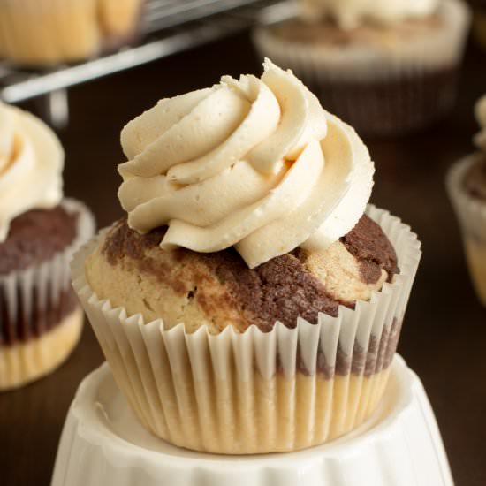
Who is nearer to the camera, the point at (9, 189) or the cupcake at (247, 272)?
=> The cupcake at (247, 272).
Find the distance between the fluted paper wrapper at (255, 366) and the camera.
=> ~12.4 inches.
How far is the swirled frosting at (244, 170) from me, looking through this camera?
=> ~12.4 inches.
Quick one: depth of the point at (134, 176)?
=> ~12.9 inches.
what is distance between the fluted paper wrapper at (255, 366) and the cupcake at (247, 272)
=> ~0.7 inches.
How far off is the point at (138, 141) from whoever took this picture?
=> ~12.7 inches.
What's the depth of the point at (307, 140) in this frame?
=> ~12.6 inches.
